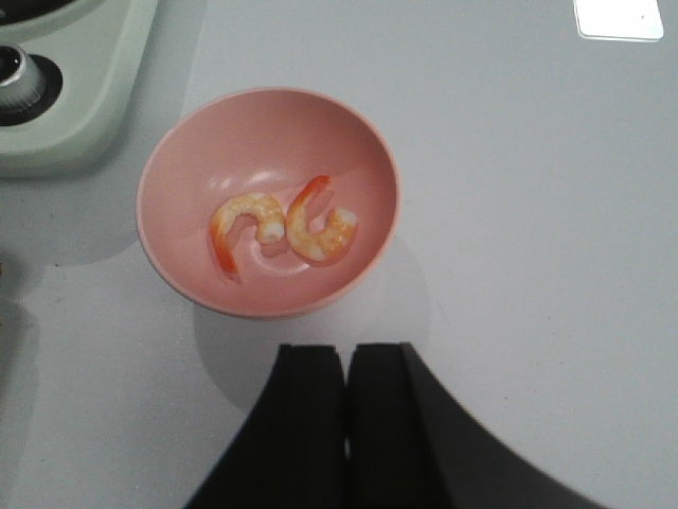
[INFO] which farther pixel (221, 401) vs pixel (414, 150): Pixel (414, 150).
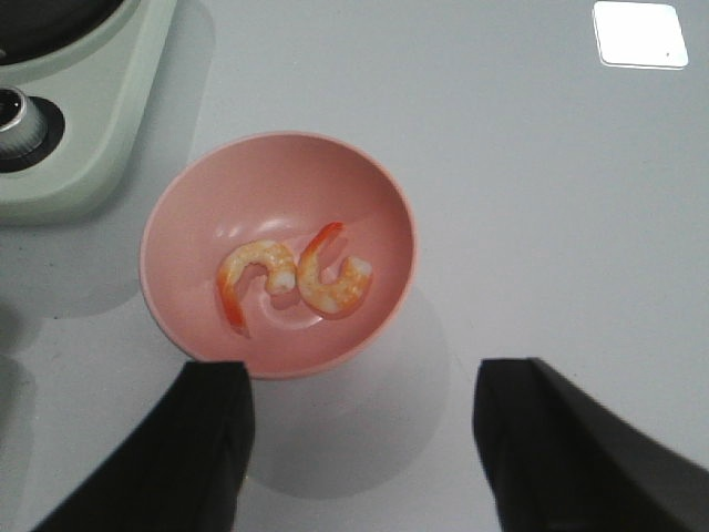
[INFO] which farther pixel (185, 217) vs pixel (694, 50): Pixel (694, 50).
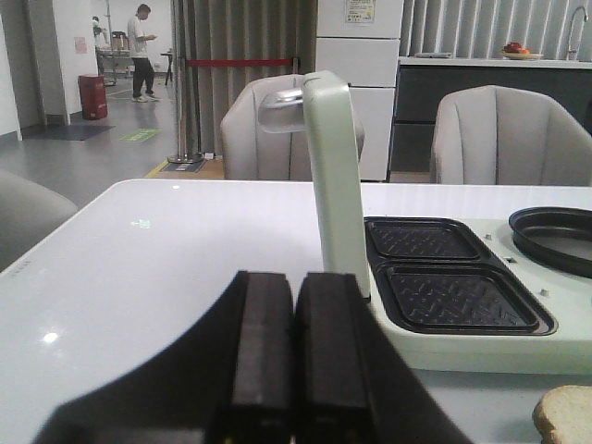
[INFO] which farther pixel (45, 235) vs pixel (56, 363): Pixel (45, 235).
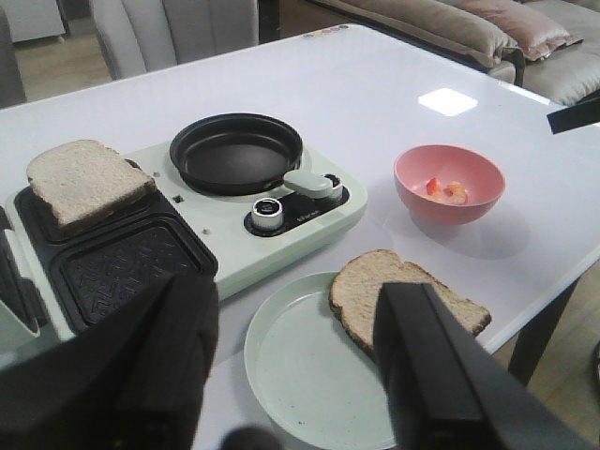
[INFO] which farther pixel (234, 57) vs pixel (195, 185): Pixel (234, 57).
